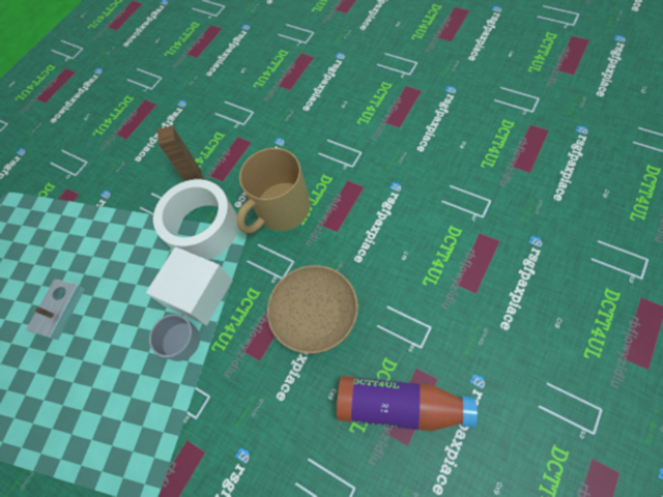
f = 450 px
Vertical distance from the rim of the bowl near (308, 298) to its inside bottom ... 27 mm
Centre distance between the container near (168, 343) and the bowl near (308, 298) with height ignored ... 172 mm
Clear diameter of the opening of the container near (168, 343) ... 48 mm
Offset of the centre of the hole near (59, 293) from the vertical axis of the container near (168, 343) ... 182 mm
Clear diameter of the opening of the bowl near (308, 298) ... 103 mm
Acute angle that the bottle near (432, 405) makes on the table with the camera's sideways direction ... 7°
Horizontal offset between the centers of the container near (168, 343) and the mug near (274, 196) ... 223 mm
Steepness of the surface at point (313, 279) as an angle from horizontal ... 46°
